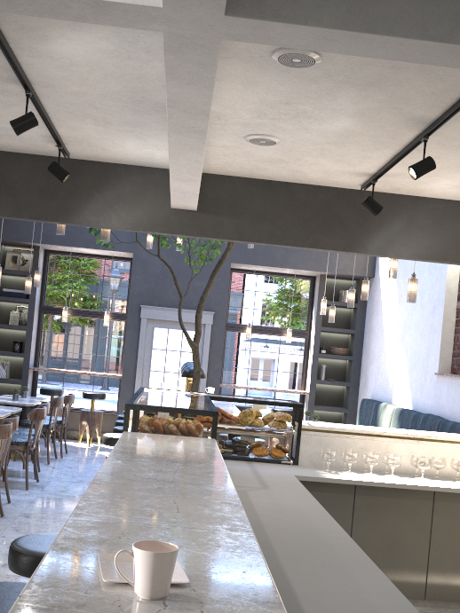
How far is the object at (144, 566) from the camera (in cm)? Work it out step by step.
Endpoints: (99, 575), (187, 576)
True size ≈ 17.9 cm
Size in pixels = √((187 − 99)² + (576 − 575)²) = 88 px
Focal length ≈ 790 px
Distance = focal length × true size / size in pixels = 790 × 17.9 / 88 = 160.7 cm
